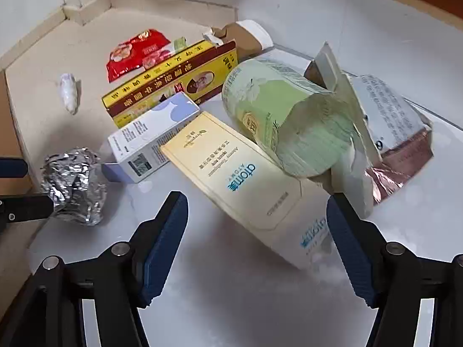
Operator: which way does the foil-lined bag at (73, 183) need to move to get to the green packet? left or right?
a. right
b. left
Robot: a
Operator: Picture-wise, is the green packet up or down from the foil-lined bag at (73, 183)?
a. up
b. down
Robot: a
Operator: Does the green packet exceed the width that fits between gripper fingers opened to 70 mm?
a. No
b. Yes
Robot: a
